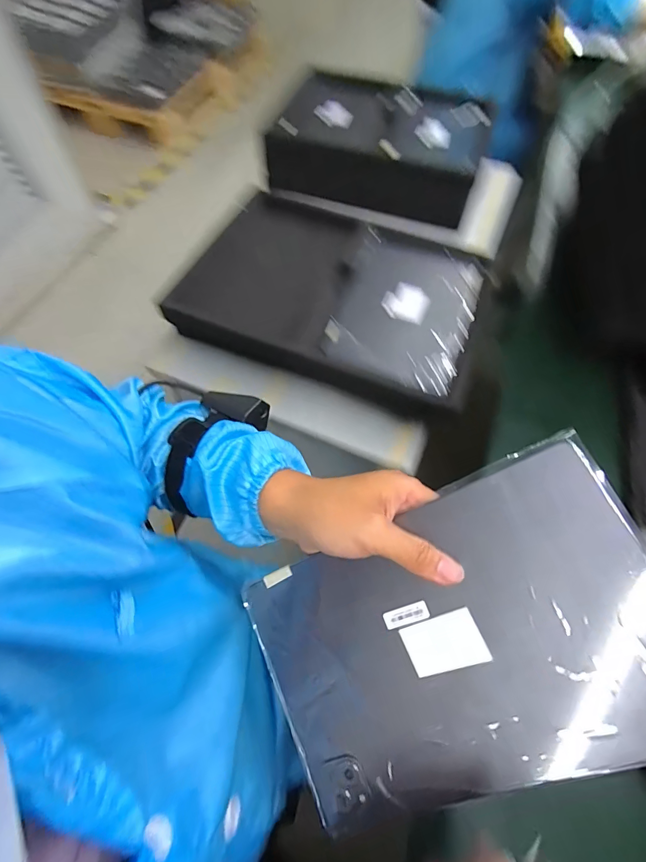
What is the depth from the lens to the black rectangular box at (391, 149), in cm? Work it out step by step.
Opposite edges: (266, 129), (476, 174)
Actual size parallel to the image plane ≈ 45.2 cm
Apparent size = sqrt((476 - 266)^2 + (174 - 129)^2) = 215 px
Focal length ≈ 390 px
Depth = focal length * actual size / apparent size = 390 * 45.2 / 215 = 82.0 cm
